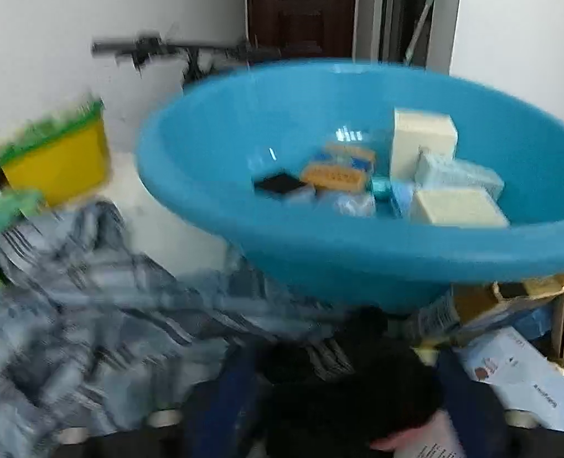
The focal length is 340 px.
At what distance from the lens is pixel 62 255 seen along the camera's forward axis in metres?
0.223

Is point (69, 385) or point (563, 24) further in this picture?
point (563, 24)

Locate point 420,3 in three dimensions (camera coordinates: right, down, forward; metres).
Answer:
(0.863, -1.613, 1.848)

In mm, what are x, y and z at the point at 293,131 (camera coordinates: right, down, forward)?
(10, -99, 338)

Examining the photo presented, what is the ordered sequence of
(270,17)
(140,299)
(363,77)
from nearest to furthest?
(140,299)
(363,77)
(270,17)

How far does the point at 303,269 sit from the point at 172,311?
0.085 metres

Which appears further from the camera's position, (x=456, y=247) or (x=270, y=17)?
(x=270, y=17)

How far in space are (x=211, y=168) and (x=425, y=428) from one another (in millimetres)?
217

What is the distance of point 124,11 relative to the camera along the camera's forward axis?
93.5 cm

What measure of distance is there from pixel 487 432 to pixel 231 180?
9.74 inches

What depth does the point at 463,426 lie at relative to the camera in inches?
2.74

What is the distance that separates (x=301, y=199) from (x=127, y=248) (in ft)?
0.494

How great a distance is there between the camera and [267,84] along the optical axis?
324 millimetres

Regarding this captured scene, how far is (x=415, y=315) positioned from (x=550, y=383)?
0.255 ft

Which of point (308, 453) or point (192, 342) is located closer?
point (308, 453)

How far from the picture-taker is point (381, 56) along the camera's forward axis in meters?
2.746

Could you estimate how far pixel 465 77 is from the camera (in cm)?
125.0

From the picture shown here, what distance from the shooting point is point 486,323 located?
12.4cm

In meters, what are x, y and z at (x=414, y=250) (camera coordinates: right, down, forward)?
(0.039, 0.006, 0.095)

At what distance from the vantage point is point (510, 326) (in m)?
0.131

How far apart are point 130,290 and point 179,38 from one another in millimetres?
1727

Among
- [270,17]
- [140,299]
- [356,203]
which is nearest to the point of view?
[140,299]

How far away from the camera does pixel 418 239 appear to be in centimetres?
9.7
